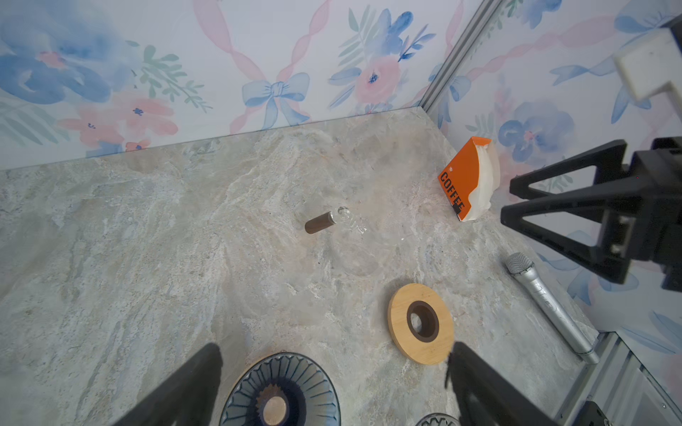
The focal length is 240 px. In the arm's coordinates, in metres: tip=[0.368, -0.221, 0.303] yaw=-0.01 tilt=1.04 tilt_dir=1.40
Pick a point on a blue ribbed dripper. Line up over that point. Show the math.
Blue ribbed dripper: at (281, 391)
Spot straight below the gripper: (288, 368)
Error right in the image ≈ -0.002 m
Error up in the image ≈ -0.018 m
Image right, in the arm's axes = (cos(yaw), sin(yaw)) = (cos(-0.01), sin(-0.01)) = (1.000, -0.010)
Image up, in the arm's axes = (-sin(yaw), cos(yaw)) = (0.010, 1.000)
Move = error right × image right + error up × image up = -0.002 × (1.000, -0.010) + (-0.018) × (0.010, 1.000) = (-0.002, -0.018) m
Target = tip + move = (0.368, -0.221) + (-0.002, -0.018) = (0.366, -0.239) m
Distance to move = √((-0.002)² + (-0.018)²) = 0.018 m
Already lined up (within 0.02 m)? 0.018 < 0.02, so yes
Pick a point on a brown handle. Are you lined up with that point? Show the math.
Brown handle: at (320, 223)
Spot straight below the gripper: (288, 368)
Error right in the image ≈ 0.041 m
Error up in the image ≈ 0.188 m
Image right, in the arm's axes = (cos(yaw), sin(yaw)) = (cos(-0.01), sin(-0.01)) = (1.000, -0.010)
Image up, in the arm's axes = (-sin(yaw), cos(yaw)) = (0.010, 1.000)
Move = error right × image right + error up × image up = 0.041 × (1.000, -0.010) + 0.188 × (0.010, 1.000) = (0.043, 0.188) m
Target = tip + move = (0.368, -0.221) + (0.043, 0.188) = (0.411, -0.033) m
Distance to move = √(0.043² + 0.188²) = 0.193 m
Lined up (within 0.02 m)? 0.193 ≥ 0.02, so no
